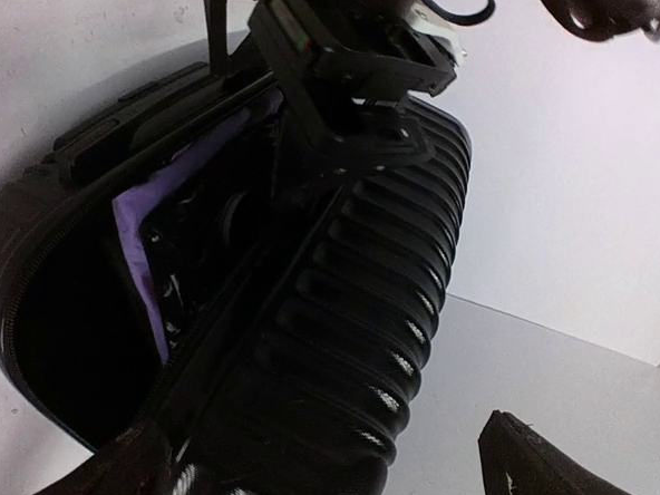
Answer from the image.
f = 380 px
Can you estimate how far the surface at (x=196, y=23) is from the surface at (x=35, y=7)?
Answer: 174 millimeters
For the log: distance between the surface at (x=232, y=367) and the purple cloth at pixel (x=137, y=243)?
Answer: 161 millimeters
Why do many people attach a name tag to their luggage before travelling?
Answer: A name tag helps the luggage to be identified and returned to its owner if it is lost.
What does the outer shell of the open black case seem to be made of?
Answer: Hard, glossy plastic
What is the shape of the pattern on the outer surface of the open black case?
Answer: Long, parallel raised ridges
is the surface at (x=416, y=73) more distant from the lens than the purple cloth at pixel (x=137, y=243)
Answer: No
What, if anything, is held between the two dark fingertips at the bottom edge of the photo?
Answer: Nothing appears to be held between the two fingertips.
